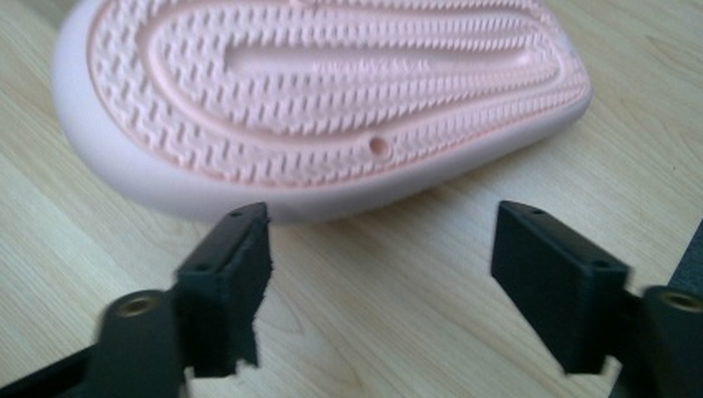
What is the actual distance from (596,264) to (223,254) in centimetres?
7.2

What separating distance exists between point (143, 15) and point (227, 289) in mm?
112

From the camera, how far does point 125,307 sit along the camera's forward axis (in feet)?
0.210

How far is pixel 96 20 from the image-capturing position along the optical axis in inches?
4.86

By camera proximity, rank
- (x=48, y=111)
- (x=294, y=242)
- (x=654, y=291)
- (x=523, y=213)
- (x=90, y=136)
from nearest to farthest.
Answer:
(x=654, y=291) → (x=523, y=213) → (x=90, y=136) → (x=294, y=242) → (x=48, y=111)

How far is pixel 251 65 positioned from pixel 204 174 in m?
0.043

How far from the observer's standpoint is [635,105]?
228 millimetres

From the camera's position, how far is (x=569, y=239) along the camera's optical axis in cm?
7.7

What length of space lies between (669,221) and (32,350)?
0.359m

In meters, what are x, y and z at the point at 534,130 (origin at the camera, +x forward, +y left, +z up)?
(0.178, -0.092, 0.035)

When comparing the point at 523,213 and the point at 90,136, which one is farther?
the point at 90,136

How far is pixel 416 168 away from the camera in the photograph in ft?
0.470

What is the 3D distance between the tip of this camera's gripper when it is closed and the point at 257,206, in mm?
38

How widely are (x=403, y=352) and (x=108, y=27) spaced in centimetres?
19.0

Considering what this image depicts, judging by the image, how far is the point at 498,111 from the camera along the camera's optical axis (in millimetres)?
168

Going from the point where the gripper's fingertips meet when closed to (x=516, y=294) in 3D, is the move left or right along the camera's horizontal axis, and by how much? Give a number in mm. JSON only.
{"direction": "right", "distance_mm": 33}

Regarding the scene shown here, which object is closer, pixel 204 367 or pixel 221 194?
pixel 204 367

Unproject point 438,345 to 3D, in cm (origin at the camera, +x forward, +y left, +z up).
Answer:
(18.8, -4.6, -7.7)

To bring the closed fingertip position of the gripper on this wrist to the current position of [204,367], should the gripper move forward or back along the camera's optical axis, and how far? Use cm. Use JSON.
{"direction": "back", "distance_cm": 4.3}

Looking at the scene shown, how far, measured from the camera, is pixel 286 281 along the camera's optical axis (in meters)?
0.198

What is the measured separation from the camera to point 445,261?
201 millimetres

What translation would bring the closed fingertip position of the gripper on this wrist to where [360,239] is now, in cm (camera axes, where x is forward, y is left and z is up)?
(9.2, 0.3, -1.4)

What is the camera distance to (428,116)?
15.2 cm

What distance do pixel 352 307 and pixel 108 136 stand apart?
5.36 inches

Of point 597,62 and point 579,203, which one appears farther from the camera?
point 597,62

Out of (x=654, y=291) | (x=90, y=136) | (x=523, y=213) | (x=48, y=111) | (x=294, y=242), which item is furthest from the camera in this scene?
(x=48, y=111)

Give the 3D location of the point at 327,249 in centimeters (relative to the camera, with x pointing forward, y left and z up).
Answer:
(20.3, 1.3, -2.8)
